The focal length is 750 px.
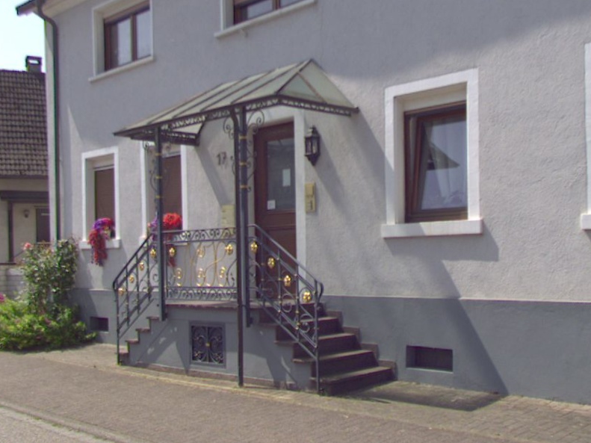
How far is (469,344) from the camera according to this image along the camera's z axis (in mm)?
7433

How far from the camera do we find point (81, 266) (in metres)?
13.0

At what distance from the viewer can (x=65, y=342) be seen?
12.3 meters

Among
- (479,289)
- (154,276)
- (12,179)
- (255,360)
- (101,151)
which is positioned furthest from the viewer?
(12,179)

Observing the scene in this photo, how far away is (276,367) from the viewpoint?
26.4 feet

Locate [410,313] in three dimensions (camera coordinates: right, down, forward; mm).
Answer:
(1226, 959, 7923)

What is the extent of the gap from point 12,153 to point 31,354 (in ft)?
57.5

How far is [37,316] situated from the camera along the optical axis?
12.4 metres

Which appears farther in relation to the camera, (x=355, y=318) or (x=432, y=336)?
(x=355, y=318)

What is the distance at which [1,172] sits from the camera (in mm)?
26743

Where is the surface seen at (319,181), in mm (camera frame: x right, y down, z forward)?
(292, -461, 9041)

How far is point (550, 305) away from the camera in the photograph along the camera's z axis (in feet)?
22.6

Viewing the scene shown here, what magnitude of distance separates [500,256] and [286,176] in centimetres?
414

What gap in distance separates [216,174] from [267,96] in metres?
2.91

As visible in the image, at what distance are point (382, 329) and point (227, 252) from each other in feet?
6.34

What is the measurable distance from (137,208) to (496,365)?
6517mm

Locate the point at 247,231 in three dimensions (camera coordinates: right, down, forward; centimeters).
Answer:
(-64, 14, 999)

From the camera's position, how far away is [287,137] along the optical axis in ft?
31.7

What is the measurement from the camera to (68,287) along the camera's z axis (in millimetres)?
13212

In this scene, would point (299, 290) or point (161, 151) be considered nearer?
point (299, 290)

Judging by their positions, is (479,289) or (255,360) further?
(255,360)

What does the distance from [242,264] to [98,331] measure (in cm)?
553

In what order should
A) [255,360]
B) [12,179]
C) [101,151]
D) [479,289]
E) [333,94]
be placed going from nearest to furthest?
[479,289]
[255,360]
[333,94]
[101,151]
[12,179]
